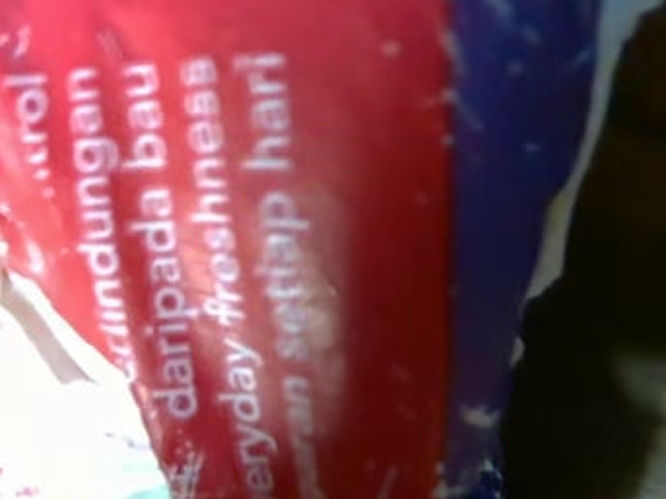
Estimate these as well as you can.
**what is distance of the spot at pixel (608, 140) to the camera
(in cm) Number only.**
8.3

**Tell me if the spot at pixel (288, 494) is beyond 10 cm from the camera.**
nope

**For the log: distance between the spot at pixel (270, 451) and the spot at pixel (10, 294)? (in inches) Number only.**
1.3

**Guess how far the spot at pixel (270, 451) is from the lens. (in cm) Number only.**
6.2

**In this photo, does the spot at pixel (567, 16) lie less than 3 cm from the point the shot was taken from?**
nope

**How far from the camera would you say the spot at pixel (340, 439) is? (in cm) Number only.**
6.2

